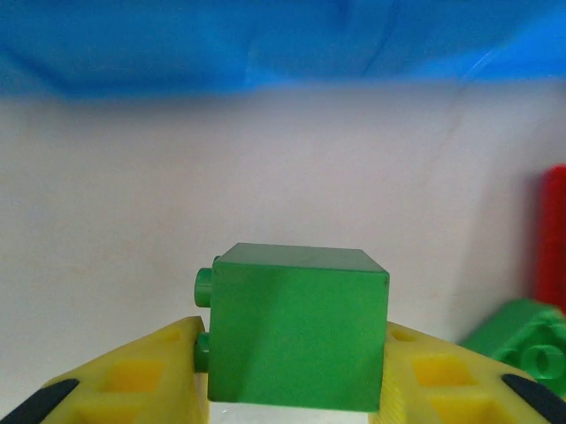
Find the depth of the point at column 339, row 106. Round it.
16 cm
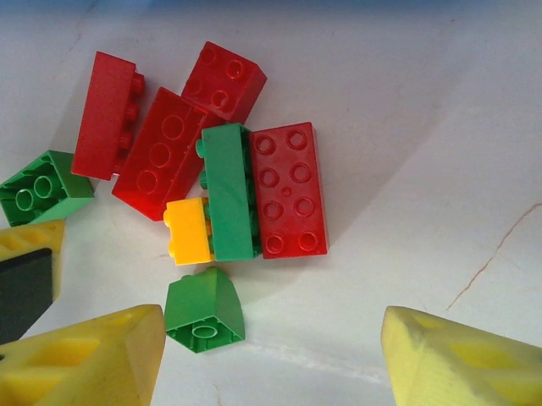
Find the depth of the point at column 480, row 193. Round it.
16 cm
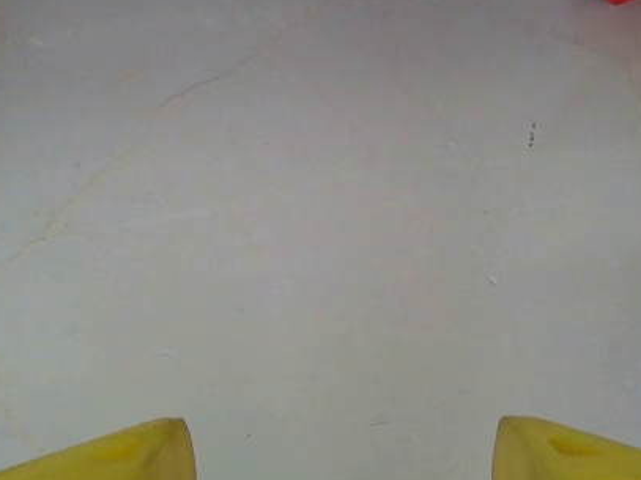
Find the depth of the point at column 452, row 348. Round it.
15 cm
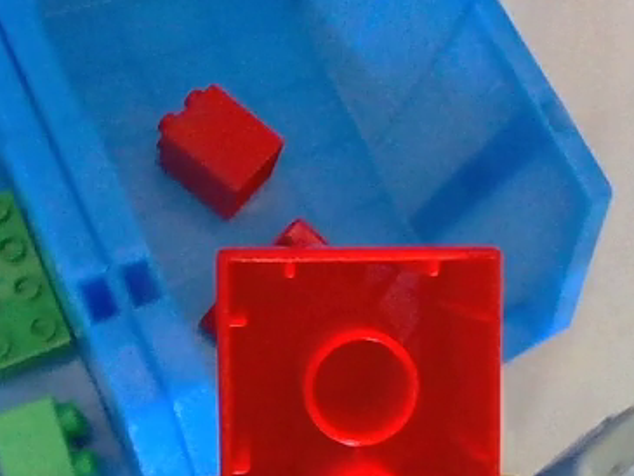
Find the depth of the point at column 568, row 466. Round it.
17 cm
